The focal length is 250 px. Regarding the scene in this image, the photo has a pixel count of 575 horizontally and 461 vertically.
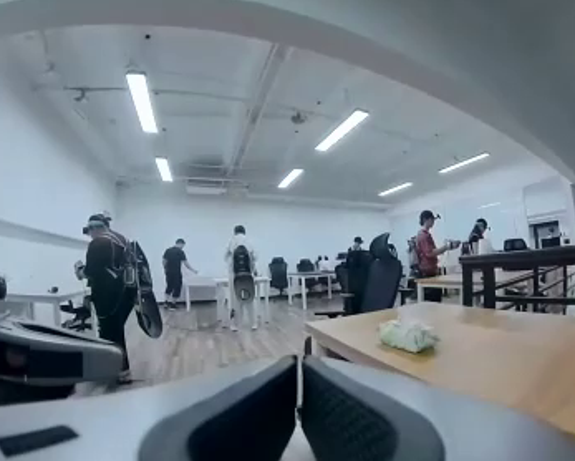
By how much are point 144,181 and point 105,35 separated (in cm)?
437.3

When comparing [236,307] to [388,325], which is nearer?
[388,325]

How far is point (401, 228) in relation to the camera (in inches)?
248.61

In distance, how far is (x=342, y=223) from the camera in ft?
22.492

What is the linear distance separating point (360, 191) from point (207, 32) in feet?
18.495

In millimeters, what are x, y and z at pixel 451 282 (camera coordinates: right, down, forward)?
(1590, 506, 2127)

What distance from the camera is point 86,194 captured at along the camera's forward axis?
165.78 inches

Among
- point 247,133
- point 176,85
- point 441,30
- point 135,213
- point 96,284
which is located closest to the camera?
point 441,30

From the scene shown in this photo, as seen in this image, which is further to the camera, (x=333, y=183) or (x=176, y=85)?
(x=333, y=183)

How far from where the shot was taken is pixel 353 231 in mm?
6884

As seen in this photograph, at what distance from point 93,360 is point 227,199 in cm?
645.5

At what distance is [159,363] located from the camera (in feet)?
7.795

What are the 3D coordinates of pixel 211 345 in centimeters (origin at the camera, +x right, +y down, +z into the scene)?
(-99.8, 148.7, 301.6)

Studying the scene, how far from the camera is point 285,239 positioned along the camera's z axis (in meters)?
6.506

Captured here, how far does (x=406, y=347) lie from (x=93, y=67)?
13.453ft

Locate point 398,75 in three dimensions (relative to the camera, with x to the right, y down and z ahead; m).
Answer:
(0.701, -1.001, 1.376)

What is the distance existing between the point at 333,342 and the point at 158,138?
5023 millimetres

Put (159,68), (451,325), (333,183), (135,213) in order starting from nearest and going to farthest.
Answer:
(451,325) < (159,68) < (135,213) < (333,183)

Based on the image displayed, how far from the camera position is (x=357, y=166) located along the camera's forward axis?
6710mm

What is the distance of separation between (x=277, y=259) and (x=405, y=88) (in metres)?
4.606

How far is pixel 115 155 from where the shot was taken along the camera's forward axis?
4830 mm

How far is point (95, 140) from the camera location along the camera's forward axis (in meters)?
3.945

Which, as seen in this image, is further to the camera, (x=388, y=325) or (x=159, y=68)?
(x=159, y=68)
